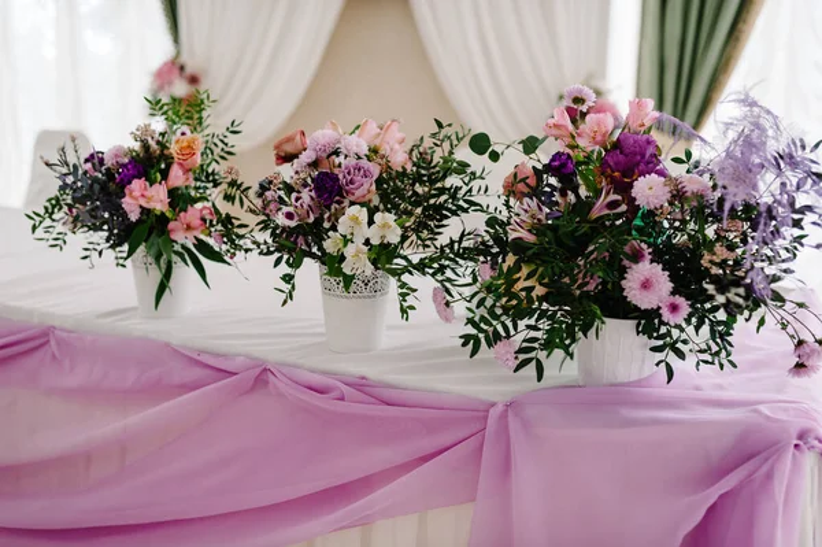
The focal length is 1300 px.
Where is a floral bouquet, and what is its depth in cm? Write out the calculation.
Location: (362, 207)
Edge pixels: (260, 232), (482, 174)
Size in the image = √((482 − 260)² + (232 − 174)²) = 229 px
Actual size ≈ 36.6 cm
Distance from the camera = focal length × actual size ÷ size in the image = 1300 × 36.6 ÷ 229 = 207.8 cm
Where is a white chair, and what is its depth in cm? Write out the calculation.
Location: (41, 172)
Edge pixels: (26, 210), (67, 132)
Size in the image = √((67 − 26)² + (210 − 132)²) = 88 px
Actual size ≈ 25.9 cm
Distance from the camera = focal length × actual size ÷ size in the image = 1300 × 25.9 ÷ 88 = 382.6 cm
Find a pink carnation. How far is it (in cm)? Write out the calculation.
Location: (647, 285)
Edge pixels: (622, 284), (673, 287)
Size in the image = √((673 − 622)² + (287 − 284)²) = 51 px
Actual size ≈ 7.1 cm
Distance from the camera = focal length × actual size ÷ size in the image = 1300 × 7.1 ÷ 51 = 181.0 cm
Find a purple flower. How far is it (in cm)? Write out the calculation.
Location: (632, 161)
Edge pixels: (608, 181), (654, 140)
Size in the image = √((654 − 608)² + (181 − 140)²) = 62 px
Actual size ≈ 8.9 cm
Distance from the camera = focal length × actual size ÷ size in the image = 1300 × 8.9 ÷ 62 = 186.6 cm
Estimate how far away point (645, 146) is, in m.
1.90
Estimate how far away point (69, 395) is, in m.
2.27
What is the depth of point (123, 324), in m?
2.27
